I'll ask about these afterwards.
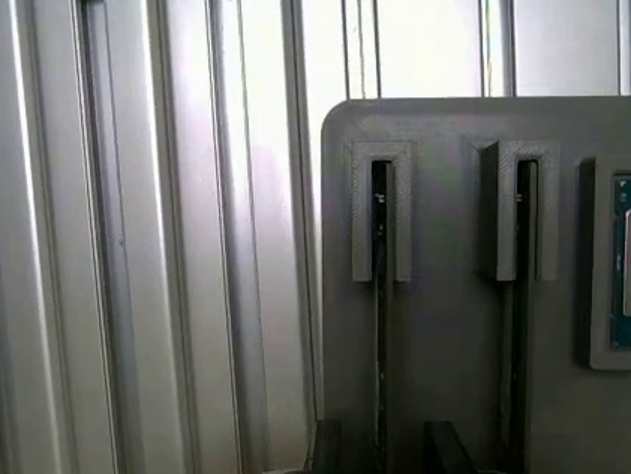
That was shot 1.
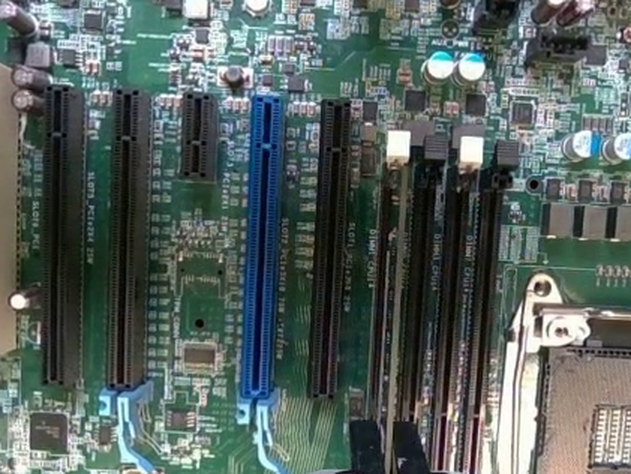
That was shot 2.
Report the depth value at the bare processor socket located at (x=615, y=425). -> approx. 7.2 in
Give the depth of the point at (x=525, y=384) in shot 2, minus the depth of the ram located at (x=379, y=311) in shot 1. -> 0.9 in
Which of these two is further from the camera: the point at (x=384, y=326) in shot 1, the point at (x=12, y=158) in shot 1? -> the point at (x=12, y=158) in shot 1
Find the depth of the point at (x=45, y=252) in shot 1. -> approx. 7.4 in
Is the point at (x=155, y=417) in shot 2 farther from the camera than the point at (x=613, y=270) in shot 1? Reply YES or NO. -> YES
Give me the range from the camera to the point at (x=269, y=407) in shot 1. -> approx. 7.2 in
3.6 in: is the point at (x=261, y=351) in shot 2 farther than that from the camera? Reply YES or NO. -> YES
